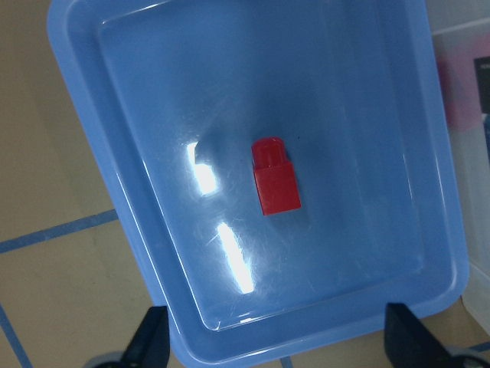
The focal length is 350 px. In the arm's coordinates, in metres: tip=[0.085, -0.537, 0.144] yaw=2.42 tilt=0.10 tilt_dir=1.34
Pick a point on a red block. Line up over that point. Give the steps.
Red block: at (272, 168)
Spot straight below the gripper: (254, 216)
Offset right in the image ≈ 0.014 m
Offset up in the image ≈ 0.047 m
Image right, in the arm's axes = (cos(yaw), sin(yaw)) = (cos(2.42), sin(2.42)) = (-0.751, 0.661)
Image up, in the arm's axes = (-sin(yaw), cos(yaw)) = (-0.661, -0.751)
Move = offset right × image right + offset up × image up = 0.014 × (-0.751, 0.661) + 0.047 × (-0.661, -0.751) = (-0.042, -0.026) m
Goal = tip + move = (0.085, -0.537) + (-0.042, -0.026) = (0.043, -0.563) m
Distance to move = √((-0.042)² + (-0.026)²) = 0.049 m
Already lined up (within 0.02 m)? 0.049 ≥ 0.02, so no
